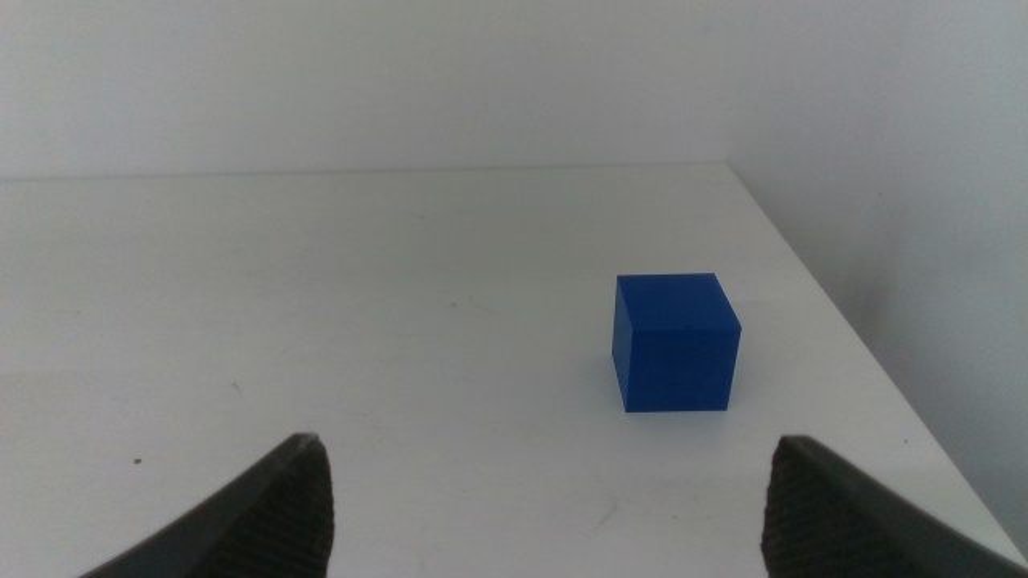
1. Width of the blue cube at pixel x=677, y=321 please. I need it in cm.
6.4 centimeters
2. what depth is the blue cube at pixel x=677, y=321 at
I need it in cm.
34.4 centimeters
